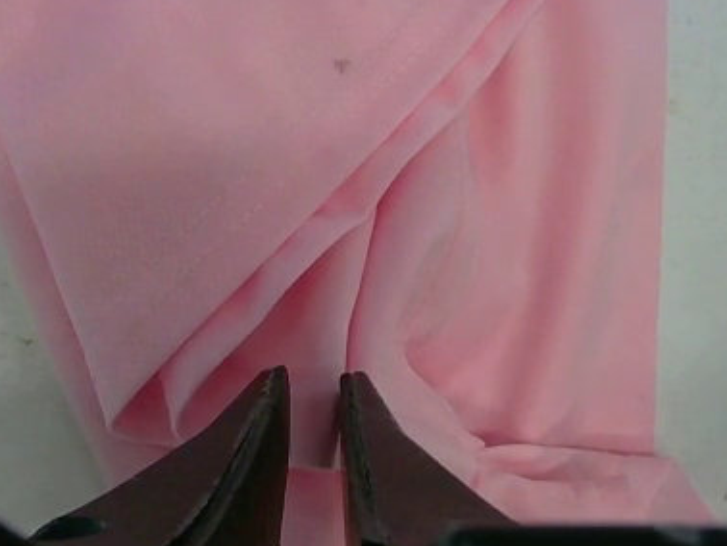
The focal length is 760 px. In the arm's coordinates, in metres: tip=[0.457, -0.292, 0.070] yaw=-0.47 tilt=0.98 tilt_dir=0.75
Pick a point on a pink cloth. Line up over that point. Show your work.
Pink cloth: pixel (310, 97)
Going straight down, the gripper lands at: (239, 364)
Offset right in the image ≈ 0.015 m
Offset up in the image ≈ 0.067 m
Image right, in the arm's axes = (cos(yaw), sin(yaw)) = (cos(-0.47), sin(-0.47)) = (0.892, -0.453)
Image up, in the arm's axes = (-sin(yaw), cos(yaw)) = (0.453, 0.892)
Move = offset right × image right + offset up × image up = 0.015 × (0.892, -0.453) + 0.067 × (0.453, 0.892) = (0.044, 0.053) m
Target = tip + move = (0.457, -0.292) + (0.044, 0.053) = (0.501, -0.239) m
Length of the move = √(0.044² + 0.053²) = 0.069 m
Already lined up (within 0.02 m)? 0.069 ≥ 0.02, so no
